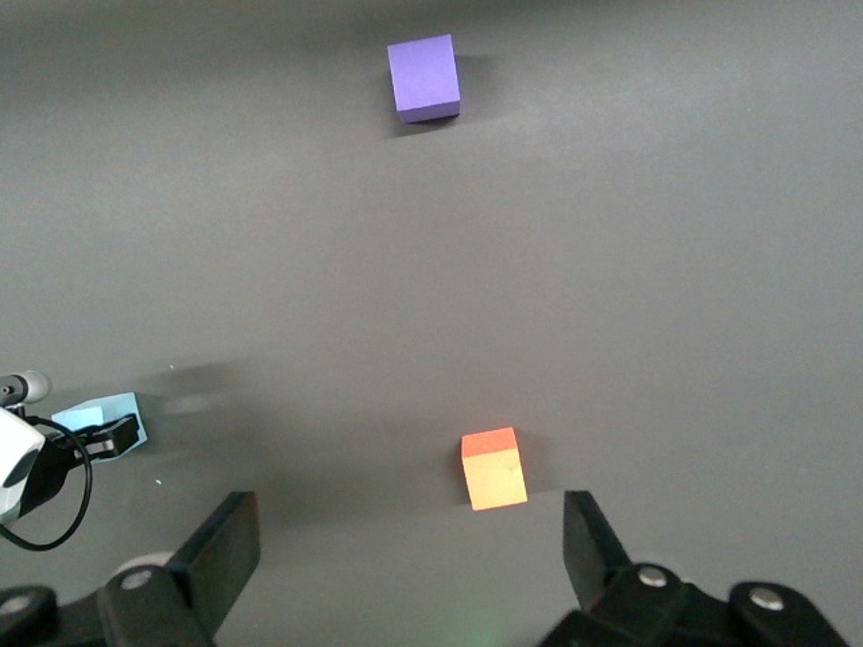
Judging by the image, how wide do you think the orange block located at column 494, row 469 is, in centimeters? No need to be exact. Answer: Approximately 6 centimeters.
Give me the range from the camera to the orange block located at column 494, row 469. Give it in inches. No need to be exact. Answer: Somewhere near 23 inches.
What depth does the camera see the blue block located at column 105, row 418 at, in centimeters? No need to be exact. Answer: That's 59 centimeters.
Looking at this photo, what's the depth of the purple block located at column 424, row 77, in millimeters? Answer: Roughly 504 millimeters from the viewpoint.
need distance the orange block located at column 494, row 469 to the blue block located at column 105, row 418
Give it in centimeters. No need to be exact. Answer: approx 45 centimeters
